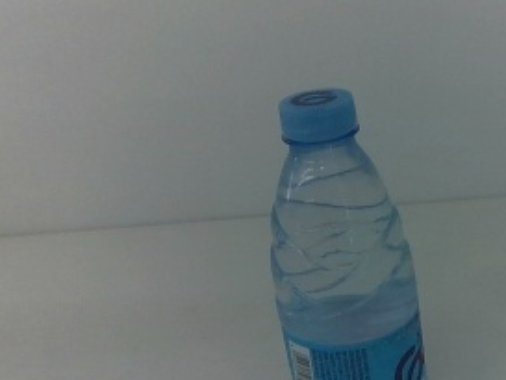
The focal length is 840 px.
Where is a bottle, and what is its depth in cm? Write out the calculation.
Pixel: (345, 290)
Opposite edges: (272, 277), (410, 257)
Span in the image = sqrt((410 - 272)^2 + (277 - 257)^2) = 139 px
Actual span ≈ 6.2 cm
Depth = focal length * actual span / span in the image = 840 * 6.2 / 139 = 37.5 cm
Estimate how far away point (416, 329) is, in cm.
38.1
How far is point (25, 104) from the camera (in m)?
0.63
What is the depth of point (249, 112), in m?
0.63
